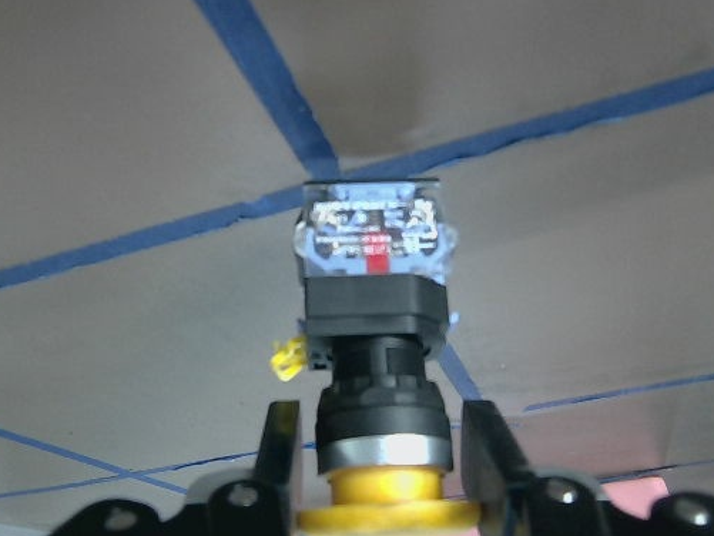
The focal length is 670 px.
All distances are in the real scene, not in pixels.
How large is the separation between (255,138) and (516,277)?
0.378ft

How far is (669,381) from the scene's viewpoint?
1.162 ft

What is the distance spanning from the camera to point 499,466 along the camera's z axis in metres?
0.119

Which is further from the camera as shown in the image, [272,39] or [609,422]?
[609,422]

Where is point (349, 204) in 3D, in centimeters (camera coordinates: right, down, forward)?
(-0.2, -1.4, 14.8)

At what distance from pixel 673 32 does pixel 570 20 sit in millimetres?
24

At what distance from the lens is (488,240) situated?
21.3 centimetres

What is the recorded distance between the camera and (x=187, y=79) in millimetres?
144

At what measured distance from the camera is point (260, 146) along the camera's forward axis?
16.5 centimetres

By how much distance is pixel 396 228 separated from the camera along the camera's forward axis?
147mm

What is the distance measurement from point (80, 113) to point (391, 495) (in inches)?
4.23

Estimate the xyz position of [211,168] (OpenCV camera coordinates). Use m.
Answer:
(-0.038, -0.026, 0.171)

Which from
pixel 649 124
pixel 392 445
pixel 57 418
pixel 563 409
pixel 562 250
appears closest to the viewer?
pixel 392 445

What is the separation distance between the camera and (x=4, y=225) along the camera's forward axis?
18.5 centimetres

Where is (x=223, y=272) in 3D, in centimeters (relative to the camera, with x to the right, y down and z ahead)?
(-4.4, 0.2, 21.8)

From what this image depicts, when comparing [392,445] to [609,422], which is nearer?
[392,445]

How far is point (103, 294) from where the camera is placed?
0.224m

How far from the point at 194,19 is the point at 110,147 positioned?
0.150 feet

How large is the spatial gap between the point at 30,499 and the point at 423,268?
0.454 meters

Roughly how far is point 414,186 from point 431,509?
0.225ft

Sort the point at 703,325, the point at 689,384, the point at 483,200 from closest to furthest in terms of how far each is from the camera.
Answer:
the point at 483,200 → the point at 703,325 → the point at 689,384

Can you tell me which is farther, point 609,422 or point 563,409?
point 609,422

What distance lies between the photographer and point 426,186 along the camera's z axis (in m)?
0.152
